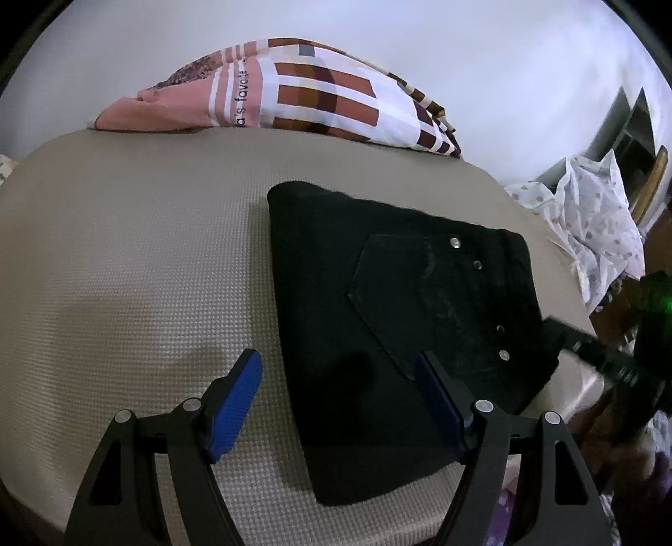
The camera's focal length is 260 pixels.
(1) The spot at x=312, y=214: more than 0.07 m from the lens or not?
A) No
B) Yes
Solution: B
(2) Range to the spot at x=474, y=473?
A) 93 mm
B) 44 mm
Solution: B
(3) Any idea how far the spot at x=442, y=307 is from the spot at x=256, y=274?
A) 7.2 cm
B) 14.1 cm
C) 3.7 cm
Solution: B
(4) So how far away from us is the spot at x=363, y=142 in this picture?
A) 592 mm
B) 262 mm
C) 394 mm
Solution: C
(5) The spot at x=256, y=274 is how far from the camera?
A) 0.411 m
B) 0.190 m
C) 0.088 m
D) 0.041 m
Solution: B
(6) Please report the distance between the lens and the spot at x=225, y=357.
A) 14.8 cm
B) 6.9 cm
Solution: A
